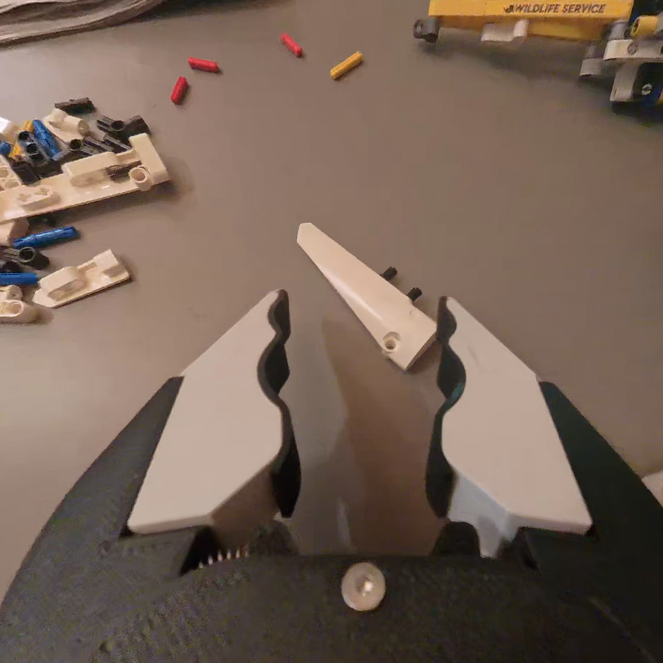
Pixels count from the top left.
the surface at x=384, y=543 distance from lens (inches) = 5.8
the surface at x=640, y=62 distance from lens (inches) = 7.3
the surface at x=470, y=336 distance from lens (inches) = 4.1
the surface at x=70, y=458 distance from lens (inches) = 6.3
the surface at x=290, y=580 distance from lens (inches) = 2.0
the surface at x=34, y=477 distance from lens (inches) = 6.2
